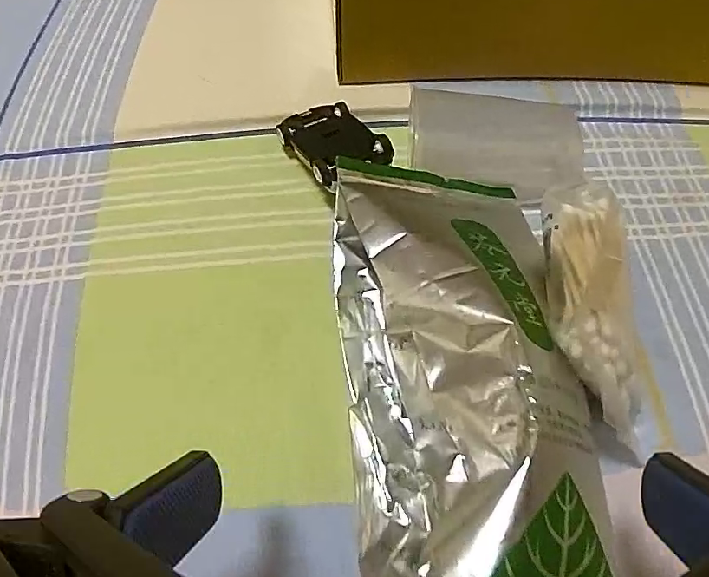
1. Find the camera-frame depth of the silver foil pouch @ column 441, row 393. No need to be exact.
Close to 7 inches.
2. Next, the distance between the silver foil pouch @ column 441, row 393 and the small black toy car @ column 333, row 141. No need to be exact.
I get 5 inches.
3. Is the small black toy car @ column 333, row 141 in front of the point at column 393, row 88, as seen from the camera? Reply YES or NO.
YES
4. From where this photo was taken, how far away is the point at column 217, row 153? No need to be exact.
Estimated at 11 inches.
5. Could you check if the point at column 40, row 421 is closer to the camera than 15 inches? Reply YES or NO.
YES
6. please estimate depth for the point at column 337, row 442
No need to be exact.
I'd say 8 inches.
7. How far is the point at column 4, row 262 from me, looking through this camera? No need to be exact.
It's 10 inches away.
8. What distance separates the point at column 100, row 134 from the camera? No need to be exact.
Somewhere near 12 inches.
